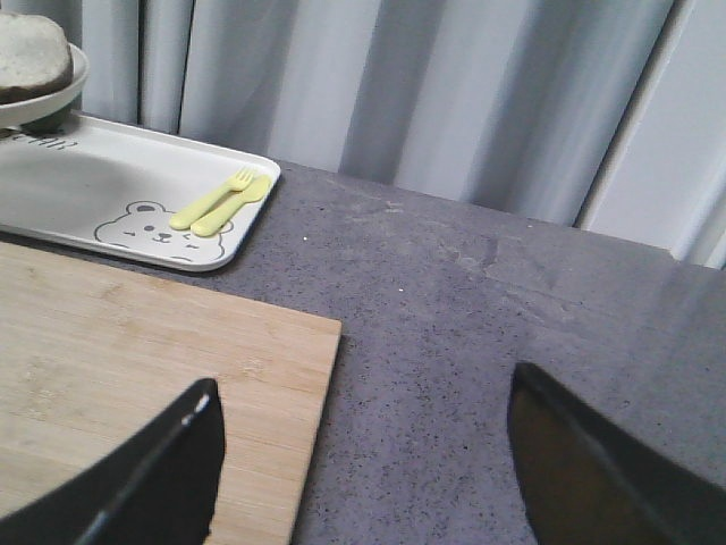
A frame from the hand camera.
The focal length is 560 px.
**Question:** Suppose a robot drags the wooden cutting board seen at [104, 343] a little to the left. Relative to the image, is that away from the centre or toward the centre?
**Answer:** away from the centre

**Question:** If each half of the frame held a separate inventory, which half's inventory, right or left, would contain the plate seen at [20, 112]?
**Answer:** left

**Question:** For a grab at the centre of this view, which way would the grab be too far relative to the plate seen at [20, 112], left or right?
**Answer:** right

